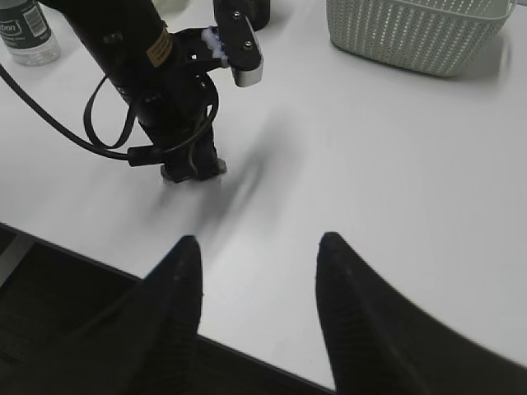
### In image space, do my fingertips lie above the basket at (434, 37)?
No

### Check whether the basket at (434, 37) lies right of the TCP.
Yes

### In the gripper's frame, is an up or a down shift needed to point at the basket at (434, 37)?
Up

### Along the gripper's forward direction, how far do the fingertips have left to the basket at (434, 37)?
352 mm

